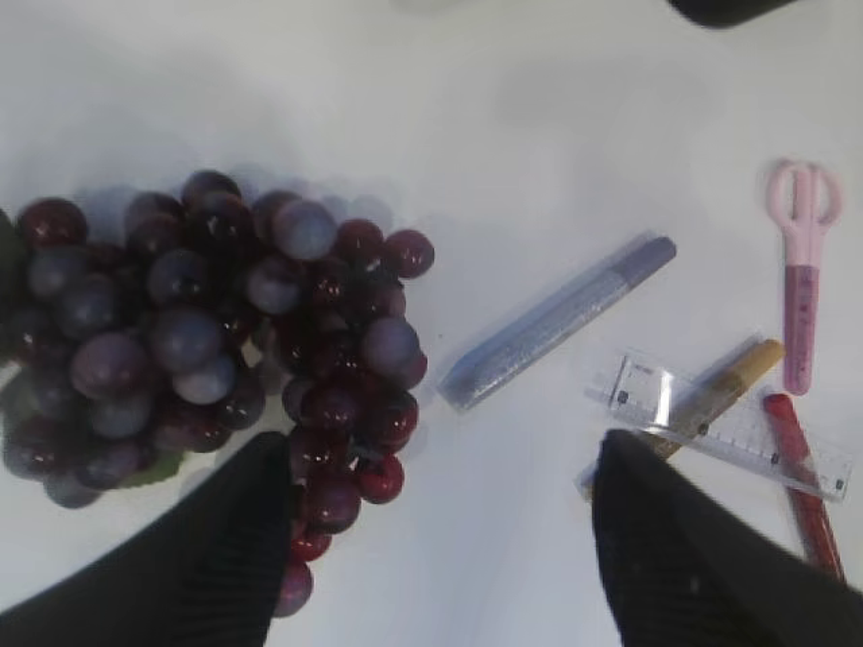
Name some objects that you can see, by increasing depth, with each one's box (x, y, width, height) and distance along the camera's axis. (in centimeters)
1. purple grape bunch: [0, 170, 434, 447]; 17.1 cm
2. blue marker: [438, 237, 239, 174]; 27.7 cm
3. clear plastic ruler: [588, 352, 266, 149]; 29.8 cm
4. brown pen: [642, 340, 143, 120]; 31.5 cm
5. red pen: [763, 394, 82, 188]; 35.1 cm
6. pink scissors: [767, 162, 76, 233]; 35.2 cm

